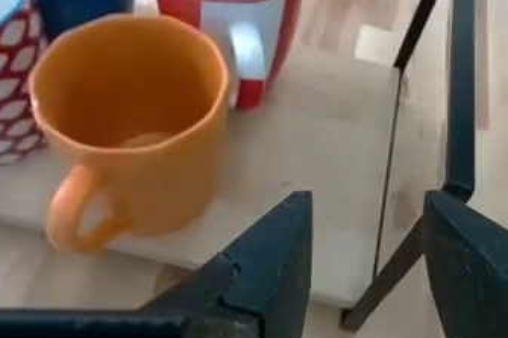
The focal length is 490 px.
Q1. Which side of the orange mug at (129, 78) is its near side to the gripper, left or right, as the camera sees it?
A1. right

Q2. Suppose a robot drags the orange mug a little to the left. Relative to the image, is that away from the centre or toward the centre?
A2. away from the centre

